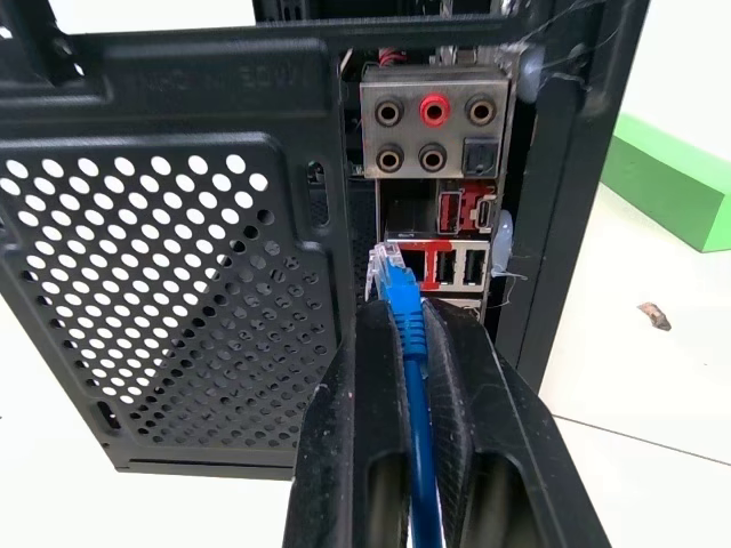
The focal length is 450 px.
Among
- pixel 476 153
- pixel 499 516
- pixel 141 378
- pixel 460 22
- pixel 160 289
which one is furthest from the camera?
pixel 141 378

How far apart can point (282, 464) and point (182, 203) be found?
0.436 feet

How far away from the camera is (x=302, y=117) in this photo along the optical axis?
0.357 feet

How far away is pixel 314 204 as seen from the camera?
127 mm

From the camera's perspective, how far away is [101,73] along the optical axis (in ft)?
0.338

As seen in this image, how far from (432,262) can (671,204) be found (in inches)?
12.25

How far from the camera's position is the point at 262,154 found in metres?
0.114

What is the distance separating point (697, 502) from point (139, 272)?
22.6 cm

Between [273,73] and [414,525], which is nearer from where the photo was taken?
[414,525]

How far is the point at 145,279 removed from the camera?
140 mm

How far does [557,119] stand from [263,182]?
76 millimetres

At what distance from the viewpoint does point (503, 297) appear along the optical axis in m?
0.145

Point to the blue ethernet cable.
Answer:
(410, 354)

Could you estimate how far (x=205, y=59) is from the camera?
10.0 centimetres

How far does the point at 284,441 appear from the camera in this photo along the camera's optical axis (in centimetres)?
19.4

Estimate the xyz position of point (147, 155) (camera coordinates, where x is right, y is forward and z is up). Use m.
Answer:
(-0.055, 0.115, 0.031)

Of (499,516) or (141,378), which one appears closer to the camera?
(499,516)

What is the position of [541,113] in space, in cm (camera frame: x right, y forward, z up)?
(4.5, 11.0, 4.0)
